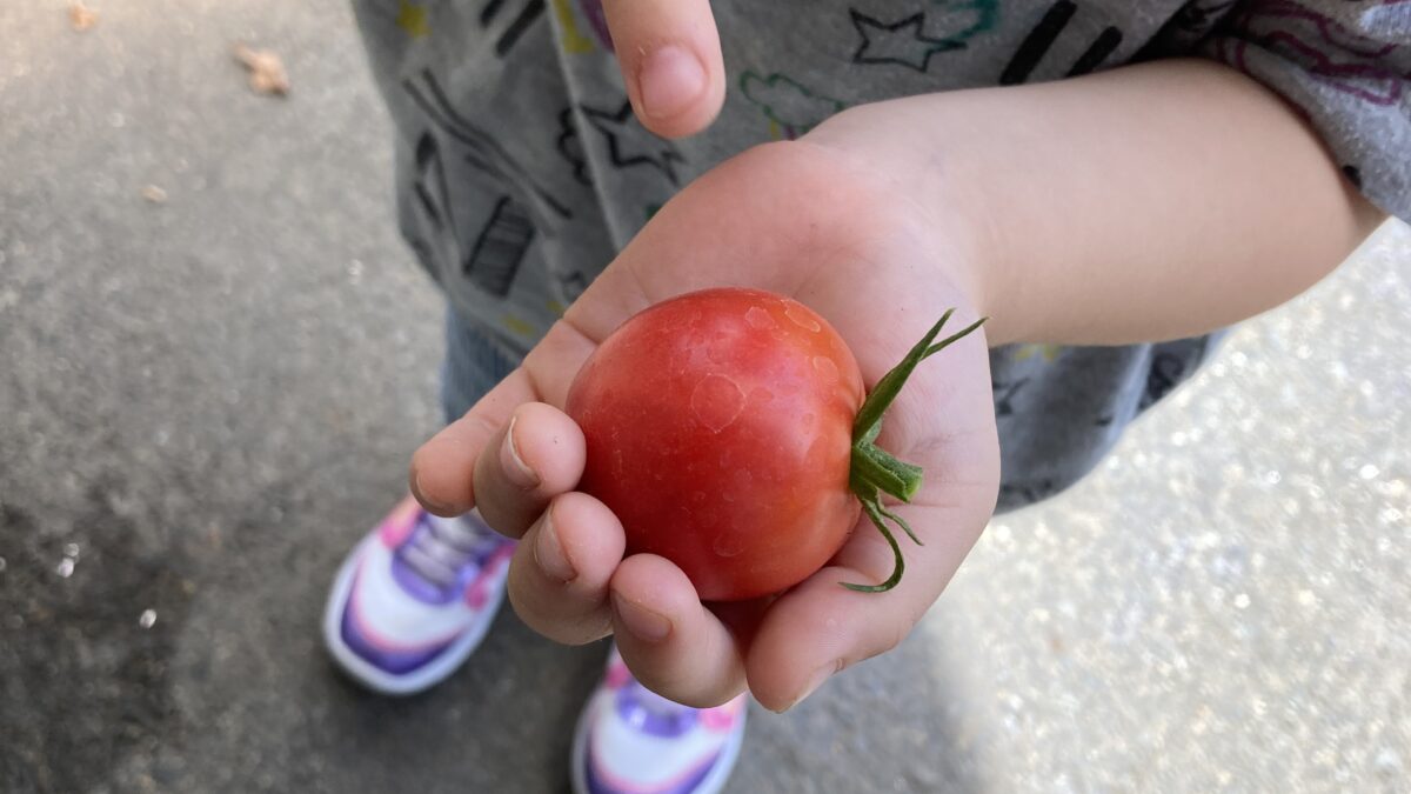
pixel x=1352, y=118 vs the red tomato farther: pixel x=1352, y=118
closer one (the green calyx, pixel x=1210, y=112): green calyx
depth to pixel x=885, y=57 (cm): 34.1
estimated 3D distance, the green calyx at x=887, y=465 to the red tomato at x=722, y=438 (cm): 2.7
